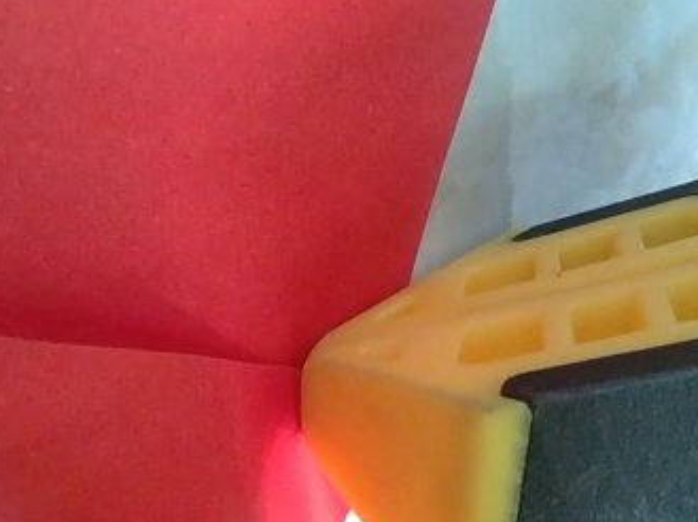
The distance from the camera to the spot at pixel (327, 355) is 106 millimetres.
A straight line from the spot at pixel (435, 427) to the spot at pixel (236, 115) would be 42 millimetres long.
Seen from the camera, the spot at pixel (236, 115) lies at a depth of 97 millimetres.
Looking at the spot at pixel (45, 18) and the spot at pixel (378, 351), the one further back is the spot at pixel (378, 351).
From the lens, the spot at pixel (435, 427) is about 84 millimetres away.
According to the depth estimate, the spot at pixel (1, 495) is 88 millimetres from the camera.
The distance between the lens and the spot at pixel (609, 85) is 145 millimetres.
